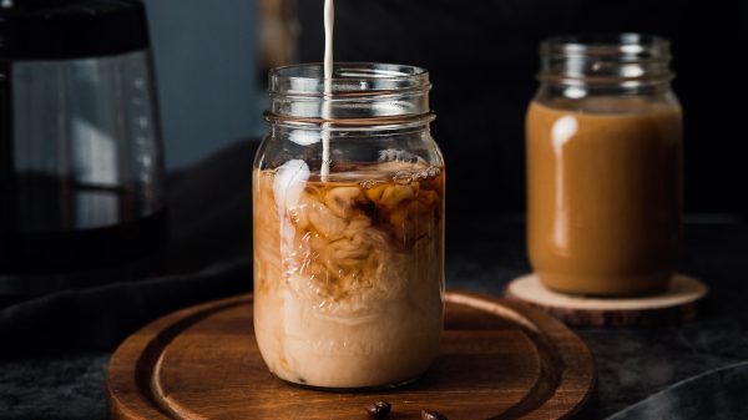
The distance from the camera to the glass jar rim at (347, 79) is seventy-six centimetres.
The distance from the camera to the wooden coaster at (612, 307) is ninety-one centimetres.
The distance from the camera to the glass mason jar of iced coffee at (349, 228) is seventy-five centimetres.
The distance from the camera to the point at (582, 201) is ninety-two centimetres.
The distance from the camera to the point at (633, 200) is ninety-two centimetres.
